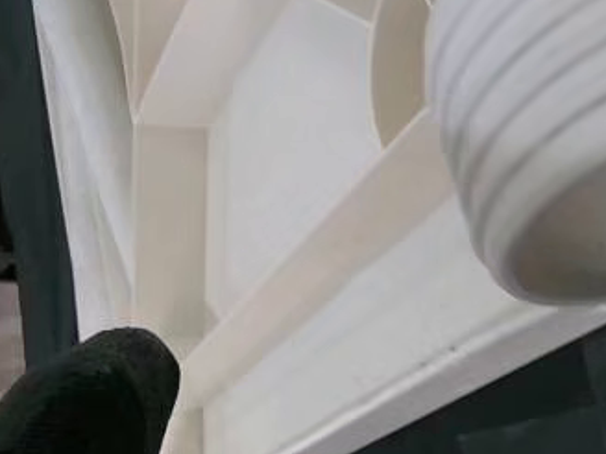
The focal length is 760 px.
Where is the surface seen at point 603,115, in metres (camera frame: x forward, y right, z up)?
(0.068, 0.028, 0.010)

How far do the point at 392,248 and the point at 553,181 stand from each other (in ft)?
0.475

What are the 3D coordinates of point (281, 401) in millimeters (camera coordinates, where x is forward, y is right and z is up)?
(280, -8, -66)

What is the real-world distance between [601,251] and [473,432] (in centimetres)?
13.4

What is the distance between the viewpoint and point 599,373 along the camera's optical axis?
173 mm

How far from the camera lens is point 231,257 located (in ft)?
1.043

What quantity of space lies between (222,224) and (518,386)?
160 mm

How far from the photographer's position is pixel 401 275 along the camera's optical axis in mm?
213

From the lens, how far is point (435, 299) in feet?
0.649

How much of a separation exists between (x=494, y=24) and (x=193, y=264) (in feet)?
0.867

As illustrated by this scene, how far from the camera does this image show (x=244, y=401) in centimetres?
30.6

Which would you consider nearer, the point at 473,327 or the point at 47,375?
the point at 47,375

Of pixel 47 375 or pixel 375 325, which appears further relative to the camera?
pixel 375 325

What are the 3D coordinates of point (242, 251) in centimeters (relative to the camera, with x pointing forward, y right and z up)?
(31.2, -2.4, -1.1)

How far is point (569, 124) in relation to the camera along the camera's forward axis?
0.071 m

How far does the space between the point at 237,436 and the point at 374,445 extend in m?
0.078

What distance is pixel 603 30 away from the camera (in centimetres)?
6.9

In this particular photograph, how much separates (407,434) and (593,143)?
0.184 meters

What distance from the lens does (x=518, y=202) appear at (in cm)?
7.8

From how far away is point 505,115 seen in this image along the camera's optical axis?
76 mm
